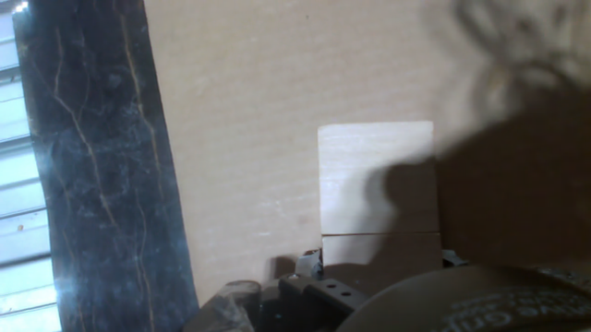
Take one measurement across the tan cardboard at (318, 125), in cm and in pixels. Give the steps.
Actual span ≈ 15.3 cm
Opposite edges: (173, 151), (443, 103)
Apparent span = √((443 - 173)² + (151 - 103)²) = 274 px
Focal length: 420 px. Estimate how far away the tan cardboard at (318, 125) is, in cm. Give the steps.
Depth = focal length · actual span / apparent span = 420 · 15.3 / 274 = 23.5 cm
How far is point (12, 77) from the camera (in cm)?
25.6
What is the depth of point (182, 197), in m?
0.237
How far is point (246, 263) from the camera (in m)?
0.230
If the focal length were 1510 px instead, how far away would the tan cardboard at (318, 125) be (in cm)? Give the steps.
Depth = focal length · actual span / apparent span = 1510 · 15.3 / 274 = 84.3 cm
